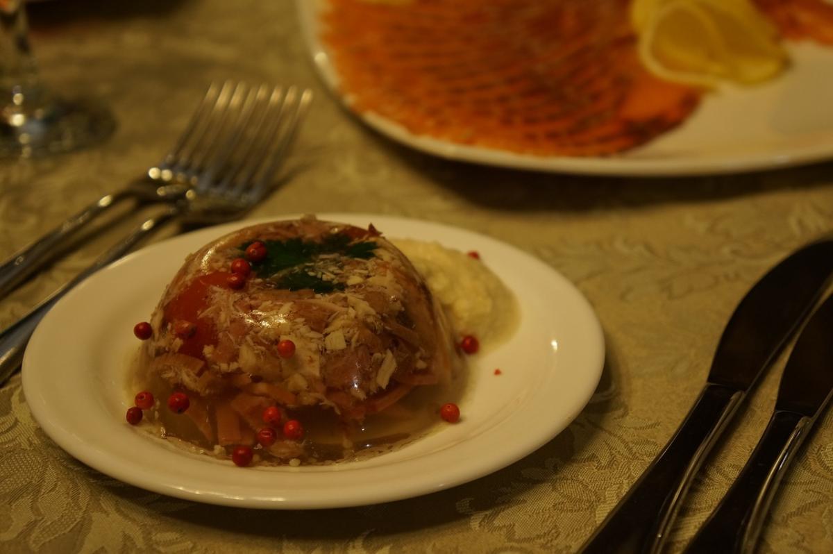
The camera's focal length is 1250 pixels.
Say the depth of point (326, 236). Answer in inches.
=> Around 15.1 in.
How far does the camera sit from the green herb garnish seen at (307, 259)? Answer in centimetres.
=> Around 36.8 cm.
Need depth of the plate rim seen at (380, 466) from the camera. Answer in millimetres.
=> Around 327 mm.
